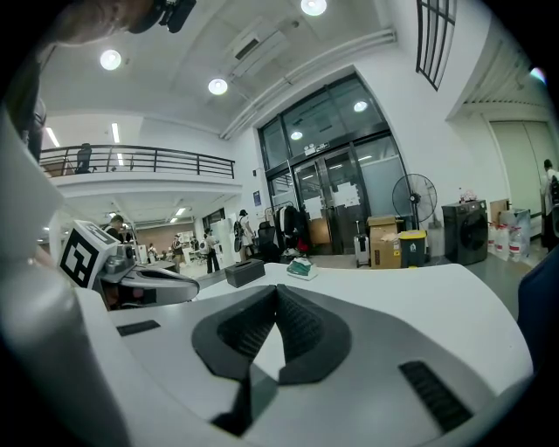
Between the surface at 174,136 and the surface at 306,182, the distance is 4.20 m.
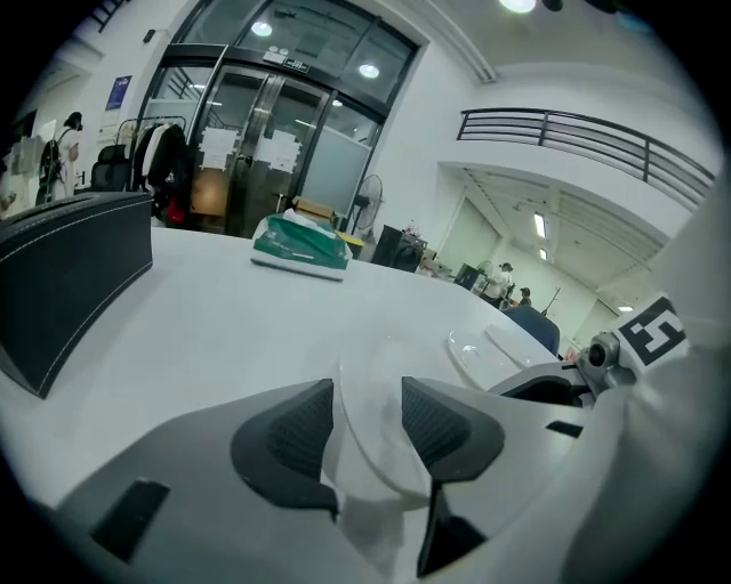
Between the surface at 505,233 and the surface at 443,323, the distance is 6.65 m.
